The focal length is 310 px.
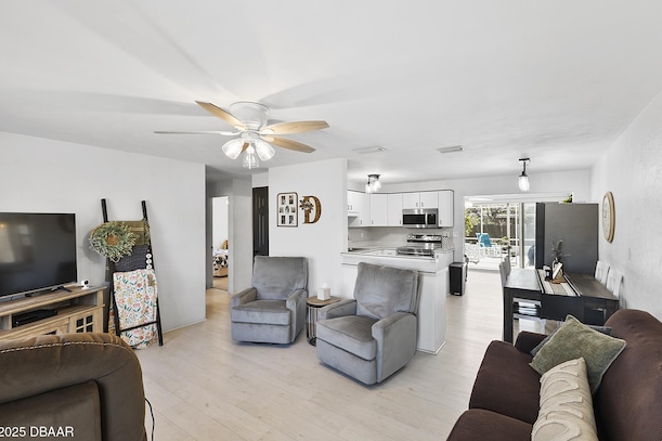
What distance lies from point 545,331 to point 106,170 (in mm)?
5849

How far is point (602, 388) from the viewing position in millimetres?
1598

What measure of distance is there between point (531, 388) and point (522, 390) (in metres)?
0.08

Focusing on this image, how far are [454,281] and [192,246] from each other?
187 inches

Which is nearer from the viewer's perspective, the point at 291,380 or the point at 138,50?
the point at 138,50

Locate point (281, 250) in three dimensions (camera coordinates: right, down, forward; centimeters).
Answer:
(-77, 47, 478)

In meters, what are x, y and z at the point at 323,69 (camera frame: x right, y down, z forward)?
(-0.04, -0.85, 1.74)

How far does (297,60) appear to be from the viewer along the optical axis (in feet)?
5.36

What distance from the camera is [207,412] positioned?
240cm

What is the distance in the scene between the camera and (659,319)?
6.55 feet

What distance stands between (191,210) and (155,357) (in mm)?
1972

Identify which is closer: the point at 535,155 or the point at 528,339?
the point at 528,339

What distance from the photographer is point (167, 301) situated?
4188 mm

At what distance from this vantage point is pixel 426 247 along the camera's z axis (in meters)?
6.68

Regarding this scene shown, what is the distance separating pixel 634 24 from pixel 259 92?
6.31ft

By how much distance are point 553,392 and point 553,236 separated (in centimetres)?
324

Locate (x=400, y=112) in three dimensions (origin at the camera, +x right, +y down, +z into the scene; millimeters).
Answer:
(552, -860, 2436)

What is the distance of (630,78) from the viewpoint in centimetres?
187

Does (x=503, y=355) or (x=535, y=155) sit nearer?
(x=503, y=355)

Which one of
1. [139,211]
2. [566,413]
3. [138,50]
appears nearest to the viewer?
[566,413]

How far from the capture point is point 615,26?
1.36 m

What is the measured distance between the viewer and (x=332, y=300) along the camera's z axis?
3.78 m

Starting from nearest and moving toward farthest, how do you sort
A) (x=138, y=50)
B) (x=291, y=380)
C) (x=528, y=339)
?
(x=138, y=50), (x=528, y=339), (x=291, y=380)
